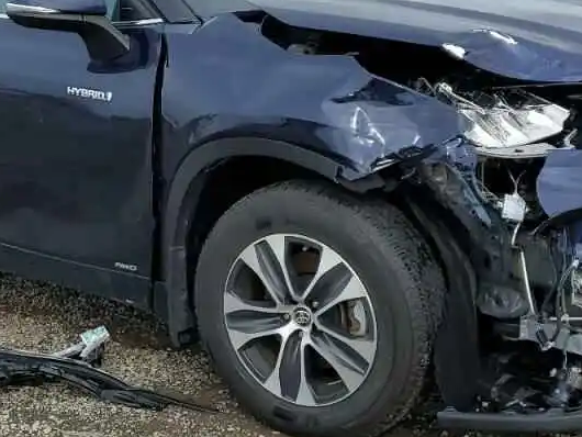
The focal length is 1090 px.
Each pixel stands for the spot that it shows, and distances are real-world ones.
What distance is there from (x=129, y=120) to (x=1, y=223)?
76 cm

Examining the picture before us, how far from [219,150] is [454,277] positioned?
0.79 meters

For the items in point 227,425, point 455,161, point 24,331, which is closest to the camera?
point 455,161

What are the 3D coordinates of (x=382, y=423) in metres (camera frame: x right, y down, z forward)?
(0.26, 0.59, 3.27)

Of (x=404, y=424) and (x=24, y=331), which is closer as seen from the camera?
(x=404, y=424)

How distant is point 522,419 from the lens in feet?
9.90

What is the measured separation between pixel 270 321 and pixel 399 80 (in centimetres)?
83

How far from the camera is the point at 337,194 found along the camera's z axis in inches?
126

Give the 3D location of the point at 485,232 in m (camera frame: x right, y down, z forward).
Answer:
(0.52, 0.03, 2.99)

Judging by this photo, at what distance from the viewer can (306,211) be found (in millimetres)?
3199

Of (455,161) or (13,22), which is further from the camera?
(13,22)

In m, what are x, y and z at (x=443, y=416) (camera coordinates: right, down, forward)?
(0.41, 0.54, 3.10)

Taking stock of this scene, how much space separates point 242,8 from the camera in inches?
138

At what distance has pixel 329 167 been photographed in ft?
10.2

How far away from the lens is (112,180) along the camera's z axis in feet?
11.8

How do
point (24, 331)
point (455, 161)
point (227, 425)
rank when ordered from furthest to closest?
1. point (24, 331)
2. point (227, 425)
3. point (455, 161)

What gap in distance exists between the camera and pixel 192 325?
3.59 m

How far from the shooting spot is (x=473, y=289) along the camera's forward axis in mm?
3053

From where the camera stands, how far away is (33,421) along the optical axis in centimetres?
362

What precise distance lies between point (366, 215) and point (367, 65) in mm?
436

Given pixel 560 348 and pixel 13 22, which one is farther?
pixel 13 22

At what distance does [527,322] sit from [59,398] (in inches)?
65.0

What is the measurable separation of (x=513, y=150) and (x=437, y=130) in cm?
21
